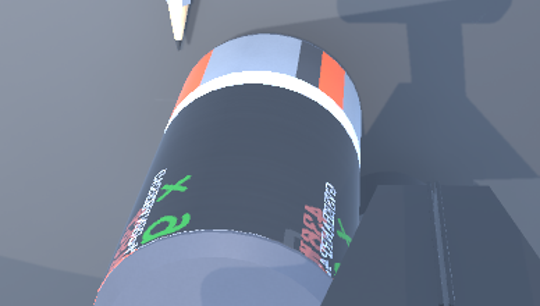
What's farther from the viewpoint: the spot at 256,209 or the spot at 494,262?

the spot at 256,209

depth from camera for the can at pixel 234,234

The camera is 20.4 cm from the can at pixel 234,234.

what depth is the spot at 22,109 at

That's 33.2 cm.

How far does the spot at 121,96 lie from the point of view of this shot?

Approximately 32.4 cm.

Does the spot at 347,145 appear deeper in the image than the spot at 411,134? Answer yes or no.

no

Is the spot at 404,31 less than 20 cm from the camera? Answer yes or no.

no

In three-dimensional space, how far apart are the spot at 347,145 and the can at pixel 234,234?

It's about 7.4 cm.

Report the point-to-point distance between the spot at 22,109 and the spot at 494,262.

I'd say 25.0 cm.

